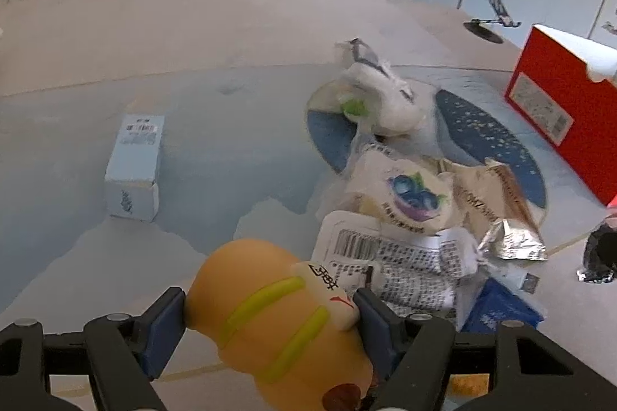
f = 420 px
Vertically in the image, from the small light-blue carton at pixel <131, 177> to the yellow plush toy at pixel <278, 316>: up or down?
down
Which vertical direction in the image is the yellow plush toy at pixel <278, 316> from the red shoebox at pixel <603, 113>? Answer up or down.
down
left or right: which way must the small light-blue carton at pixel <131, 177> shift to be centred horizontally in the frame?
right
